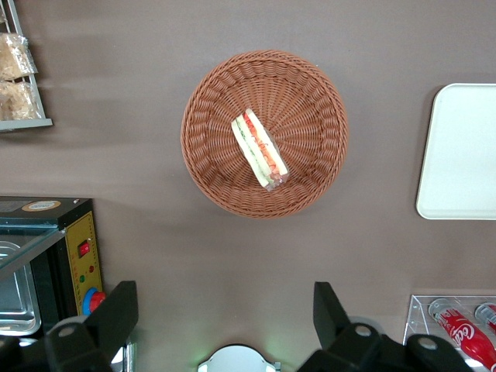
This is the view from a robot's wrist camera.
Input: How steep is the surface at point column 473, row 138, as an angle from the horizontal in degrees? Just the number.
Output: 0
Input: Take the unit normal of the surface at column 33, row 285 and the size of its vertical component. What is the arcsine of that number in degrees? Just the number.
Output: 73
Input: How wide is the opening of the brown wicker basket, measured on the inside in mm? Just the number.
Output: 274
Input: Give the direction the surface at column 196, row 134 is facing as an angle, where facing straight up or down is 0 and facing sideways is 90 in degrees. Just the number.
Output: 59
